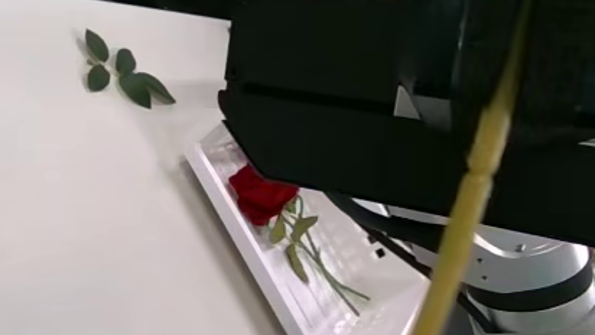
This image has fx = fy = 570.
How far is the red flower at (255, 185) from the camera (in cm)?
78.0
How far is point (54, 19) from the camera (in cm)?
69.4
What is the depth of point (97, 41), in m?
0.72
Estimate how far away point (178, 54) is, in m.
0.88
